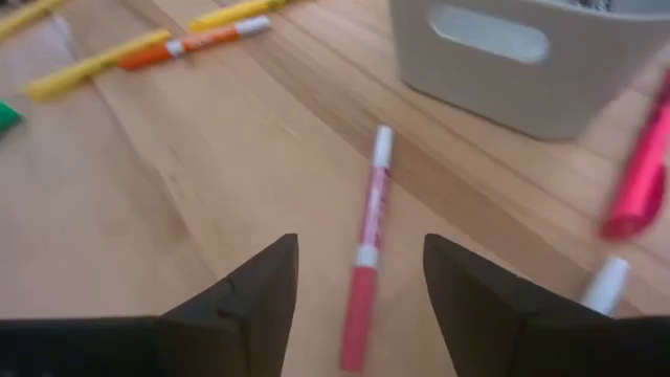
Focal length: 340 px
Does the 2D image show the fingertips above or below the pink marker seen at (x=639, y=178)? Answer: The fingertips appear below the pink marker seen at (x=639, y=178) in the 2D image.
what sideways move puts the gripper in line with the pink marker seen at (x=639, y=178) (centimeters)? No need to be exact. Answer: My estimate is 14 cm to the right.
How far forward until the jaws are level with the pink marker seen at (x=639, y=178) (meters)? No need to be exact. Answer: 0.06 m ahead.
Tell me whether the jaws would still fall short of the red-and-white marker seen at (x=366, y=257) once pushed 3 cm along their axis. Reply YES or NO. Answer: YES.
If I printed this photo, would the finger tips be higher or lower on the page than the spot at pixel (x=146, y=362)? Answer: The finger tips are higher in the photo.
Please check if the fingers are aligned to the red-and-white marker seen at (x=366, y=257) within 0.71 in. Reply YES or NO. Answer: NO.
